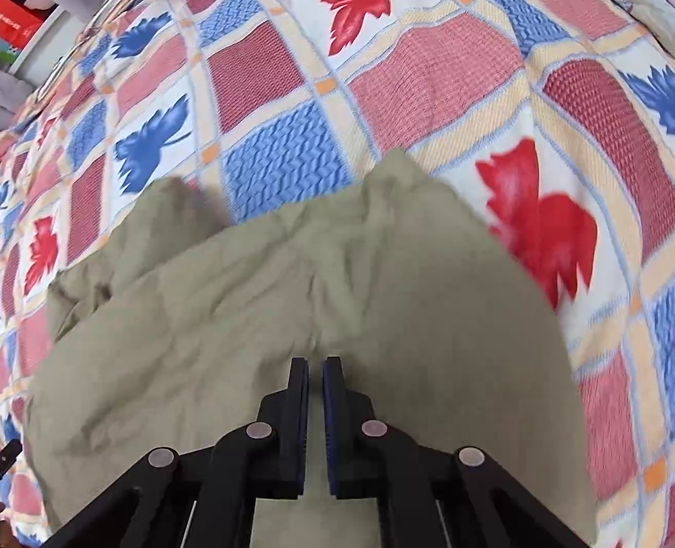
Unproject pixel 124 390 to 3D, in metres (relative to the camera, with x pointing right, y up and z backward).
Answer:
(-0.132, -0.072, -0.155)

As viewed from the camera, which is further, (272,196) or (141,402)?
(272,196)

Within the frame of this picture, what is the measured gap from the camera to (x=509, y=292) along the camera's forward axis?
11.4 cm

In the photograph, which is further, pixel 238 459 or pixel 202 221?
pixel 202 221

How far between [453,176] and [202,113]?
0.844 feet

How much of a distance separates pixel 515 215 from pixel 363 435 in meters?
0.150

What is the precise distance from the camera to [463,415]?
9.9 centimetres

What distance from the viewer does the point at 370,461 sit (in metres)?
0.066

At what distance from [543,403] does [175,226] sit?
0.756 feet

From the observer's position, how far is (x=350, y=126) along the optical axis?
215 mm

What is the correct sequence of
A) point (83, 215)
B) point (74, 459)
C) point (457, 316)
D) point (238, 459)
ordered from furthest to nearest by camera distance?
point (83, 215) > point (74, 459) > point (457, 316) > point (238, 459)

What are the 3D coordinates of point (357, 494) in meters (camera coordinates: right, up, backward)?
(0.006, -0.051, -0.061)

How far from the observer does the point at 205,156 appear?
261mm

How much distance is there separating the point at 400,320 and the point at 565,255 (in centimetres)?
10.9

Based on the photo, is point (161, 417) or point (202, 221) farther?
point (202, 221)

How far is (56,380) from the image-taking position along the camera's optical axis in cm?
16.0

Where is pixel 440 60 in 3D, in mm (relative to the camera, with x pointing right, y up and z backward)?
(81, 161, -190)

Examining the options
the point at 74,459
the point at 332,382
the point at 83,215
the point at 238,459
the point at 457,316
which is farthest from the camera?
the point at 83,215

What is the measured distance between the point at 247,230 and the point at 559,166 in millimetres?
190

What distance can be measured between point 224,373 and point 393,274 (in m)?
0.092

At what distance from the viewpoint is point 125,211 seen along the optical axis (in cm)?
28.4

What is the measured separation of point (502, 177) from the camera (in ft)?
0.543

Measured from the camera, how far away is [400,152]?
0.542 feet
